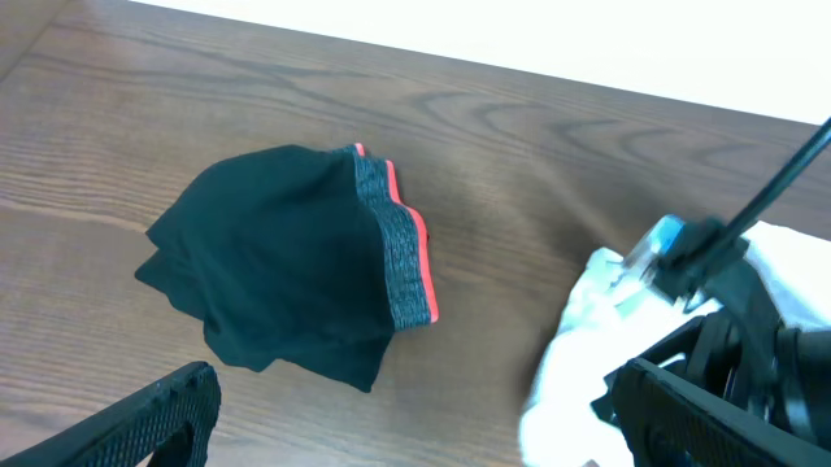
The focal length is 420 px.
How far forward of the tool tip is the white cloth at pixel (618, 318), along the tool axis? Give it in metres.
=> 0.285 metres
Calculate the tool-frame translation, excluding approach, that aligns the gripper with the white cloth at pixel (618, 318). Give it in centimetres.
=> right: 20.8 centimetres and down: 20.0 centimetres
